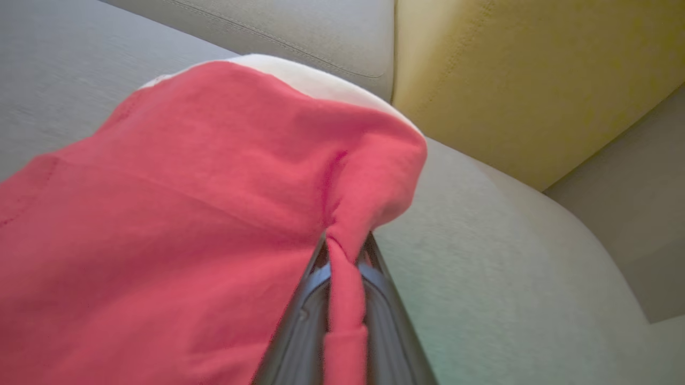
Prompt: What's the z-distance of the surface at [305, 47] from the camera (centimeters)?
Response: 40.5 cm.

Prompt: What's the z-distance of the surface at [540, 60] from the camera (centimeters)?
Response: 31.1 cm.

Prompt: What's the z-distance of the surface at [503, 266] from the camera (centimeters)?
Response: 19.6 cm.

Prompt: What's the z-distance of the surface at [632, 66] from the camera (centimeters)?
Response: 29.5 cm.

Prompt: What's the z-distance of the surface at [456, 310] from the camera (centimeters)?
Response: 15.5 cm.

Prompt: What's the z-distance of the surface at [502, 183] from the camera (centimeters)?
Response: 30.2 cm.

